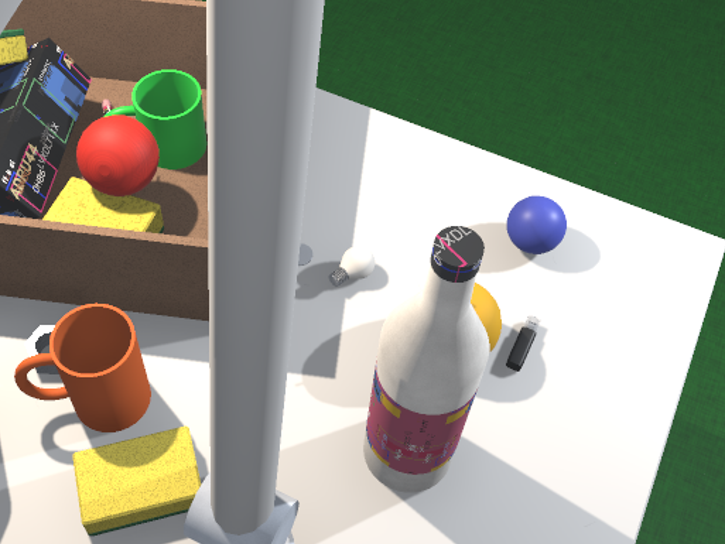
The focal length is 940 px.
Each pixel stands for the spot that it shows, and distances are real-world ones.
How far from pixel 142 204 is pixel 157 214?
18 mm

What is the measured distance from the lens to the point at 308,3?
1.076ft

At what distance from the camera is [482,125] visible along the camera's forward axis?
207.0cm

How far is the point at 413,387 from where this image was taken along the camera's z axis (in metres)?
0.636

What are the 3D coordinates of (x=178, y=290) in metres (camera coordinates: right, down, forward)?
(-0.164, 0.016, 0.827)

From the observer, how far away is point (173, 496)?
2.426 feet

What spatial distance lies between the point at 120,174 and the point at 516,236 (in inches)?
14.83

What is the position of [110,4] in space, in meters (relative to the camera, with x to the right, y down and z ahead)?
(-0.257, -0.273, 0.940)

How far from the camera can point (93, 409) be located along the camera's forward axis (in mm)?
760

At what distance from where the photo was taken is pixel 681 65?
7.256 feet

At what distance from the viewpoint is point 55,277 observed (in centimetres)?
83.0

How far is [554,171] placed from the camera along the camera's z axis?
2007 mm

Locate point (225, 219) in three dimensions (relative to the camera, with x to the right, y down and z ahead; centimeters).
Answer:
(-6.0, -2.3, 40.7)

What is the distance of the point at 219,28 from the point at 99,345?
518 millimetres

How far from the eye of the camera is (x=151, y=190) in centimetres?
94.5
